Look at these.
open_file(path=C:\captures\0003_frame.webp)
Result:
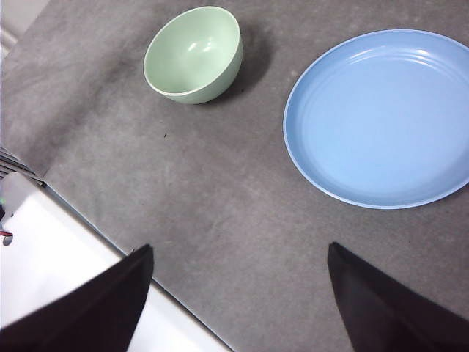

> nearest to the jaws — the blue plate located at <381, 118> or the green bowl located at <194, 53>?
The blue plate
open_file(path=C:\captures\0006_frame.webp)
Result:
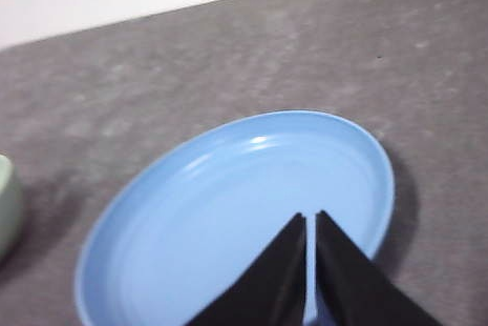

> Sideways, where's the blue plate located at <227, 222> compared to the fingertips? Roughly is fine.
56 mm left
